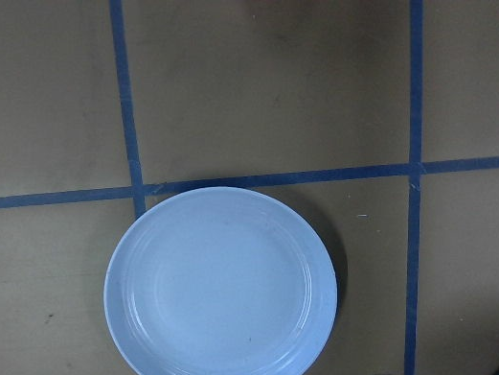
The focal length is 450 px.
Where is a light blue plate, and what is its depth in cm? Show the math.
Position in the image: (220, 296)
Opposite edges: (106, 309), (335, 283)
Size in pixels = √((335 − 106)² + (309 − 283)²) = 230 px
Real size ≈ 20.2 cm
Distance from the camera = focal length × real size ÷ size in pixels = 450 × 20.2 ÷ 230 = 39.5 cm
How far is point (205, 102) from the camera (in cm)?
37.2
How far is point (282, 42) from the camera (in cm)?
36.0
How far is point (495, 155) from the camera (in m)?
0.376
